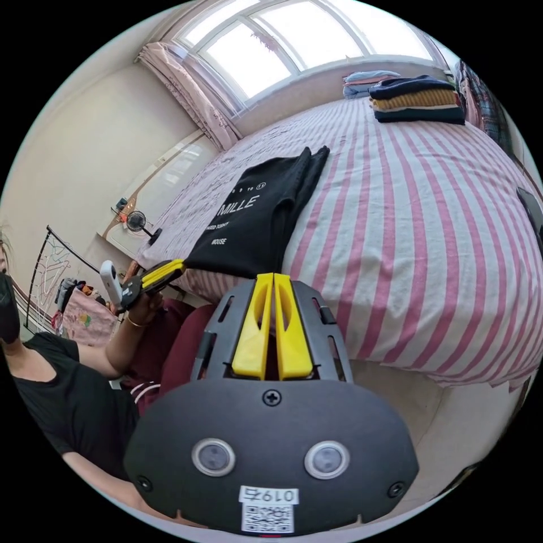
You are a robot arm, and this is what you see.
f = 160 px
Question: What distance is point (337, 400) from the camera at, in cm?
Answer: 4 cm.

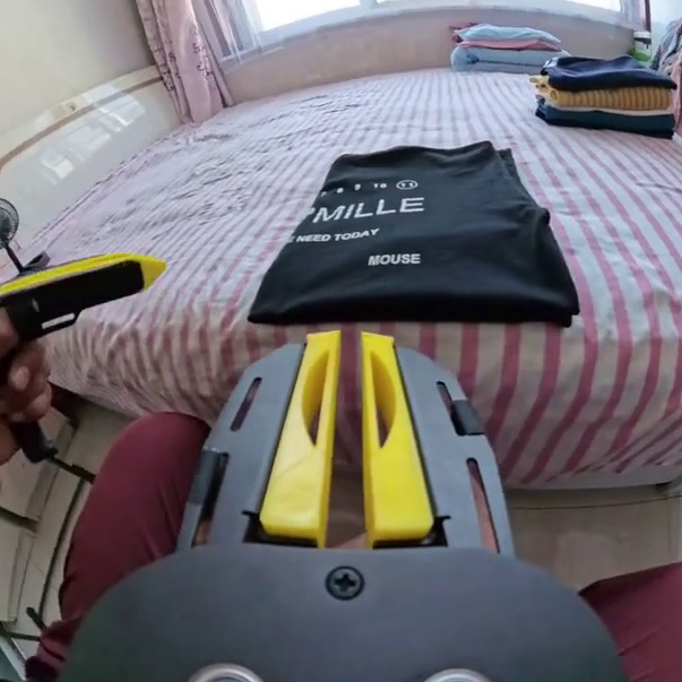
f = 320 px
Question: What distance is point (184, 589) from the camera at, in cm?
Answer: 4 cm.

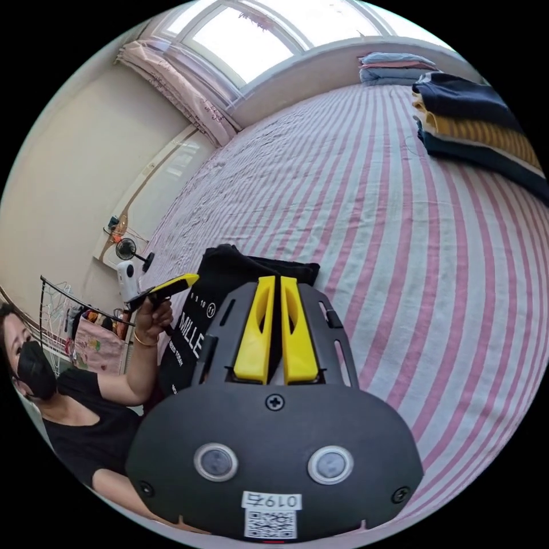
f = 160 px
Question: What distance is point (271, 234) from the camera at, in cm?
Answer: 34 cm.

